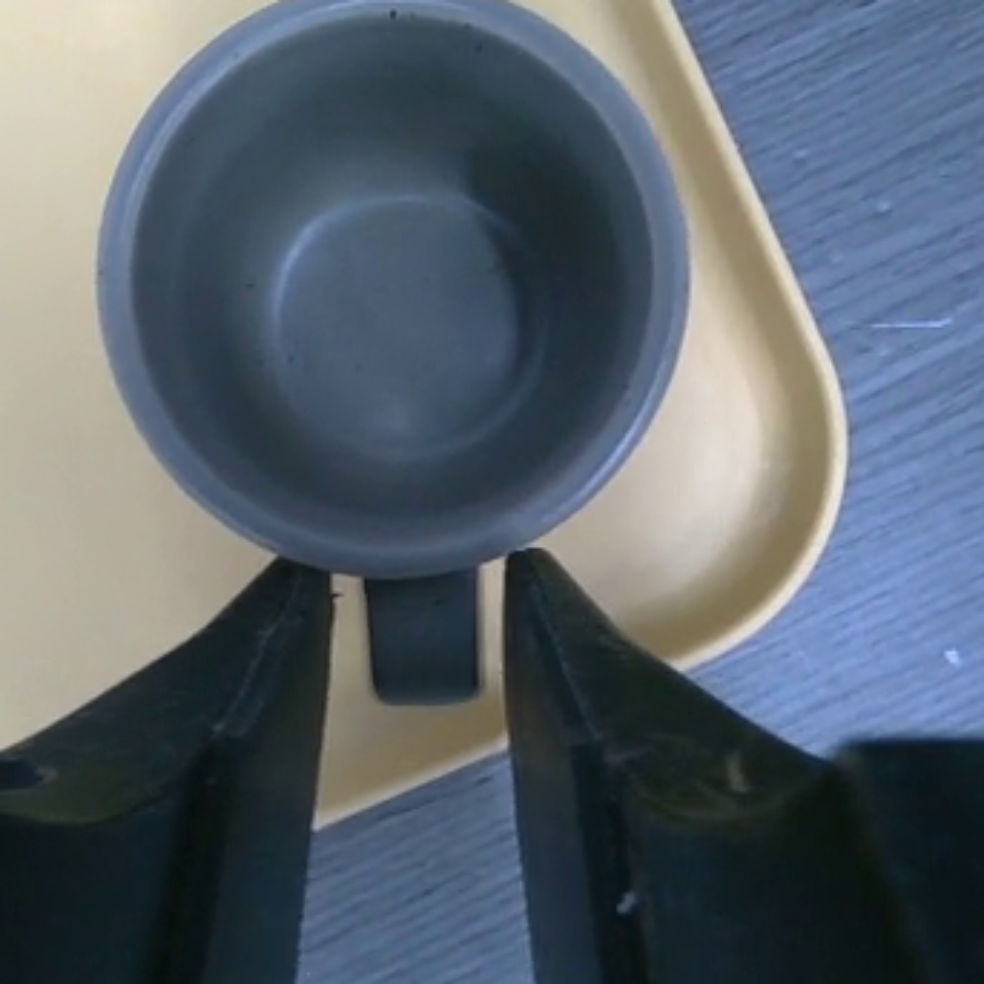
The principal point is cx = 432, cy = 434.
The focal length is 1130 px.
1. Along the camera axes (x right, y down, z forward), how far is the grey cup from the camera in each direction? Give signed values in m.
[-0.005, -0.023, 0.152]
